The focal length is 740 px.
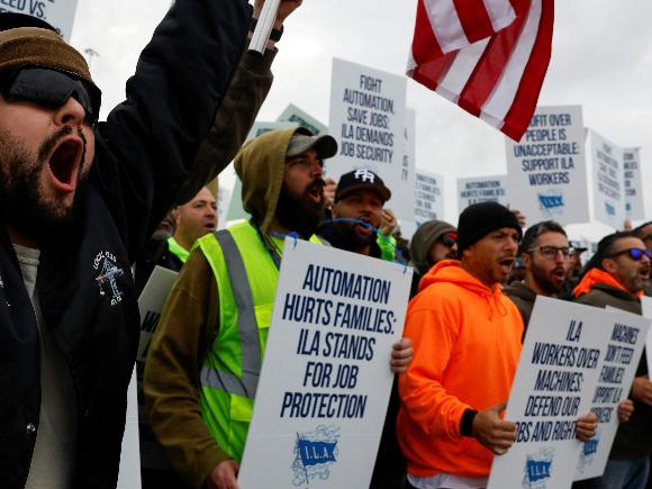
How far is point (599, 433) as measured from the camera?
14.3 ft

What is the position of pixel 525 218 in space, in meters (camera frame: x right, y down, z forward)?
(2.00, -0.26, 7.61)

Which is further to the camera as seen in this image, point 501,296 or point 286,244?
point 501,296

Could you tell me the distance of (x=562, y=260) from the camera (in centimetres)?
503

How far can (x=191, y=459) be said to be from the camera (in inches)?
106

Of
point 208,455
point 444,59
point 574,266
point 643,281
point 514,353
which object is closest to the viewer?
point 208,455

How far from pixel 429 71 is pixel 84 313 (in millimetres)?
2203

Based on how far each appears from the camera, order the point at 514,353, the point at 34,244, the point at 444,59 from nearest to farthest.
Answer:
the point at 34,244, the point at 444,59, the point at 514,353

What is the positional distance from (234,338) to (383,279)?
2.38ft

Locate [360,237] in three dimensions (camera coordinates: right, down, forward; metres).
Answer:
(0.19, -0.04, 4.25)

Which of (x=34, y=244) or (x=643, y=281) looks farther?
(x=643, y=281)

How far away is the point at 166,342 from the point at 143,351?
330 mm

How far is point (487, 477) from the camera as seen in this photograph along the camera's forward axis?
3571 mm

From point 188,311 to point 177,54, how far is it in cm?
139

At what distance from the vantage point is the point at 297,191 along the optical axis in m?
3.39

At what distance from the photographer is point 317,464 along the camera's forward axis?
2870 mm

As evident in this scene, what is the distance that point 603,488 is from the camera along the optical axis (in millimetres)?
4732

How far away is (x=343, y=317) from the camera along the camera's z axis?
302 centimetres

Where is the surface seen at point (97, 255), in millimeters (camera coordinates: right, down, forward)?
(-450, 22, 1427)

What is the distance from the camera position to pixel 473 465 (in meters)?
3.53

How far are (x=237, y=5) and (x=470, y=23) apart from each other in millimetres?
1525

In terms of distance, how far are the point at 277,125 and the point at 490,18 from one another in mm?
4009

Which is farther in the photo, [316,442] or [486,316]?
[486,316]
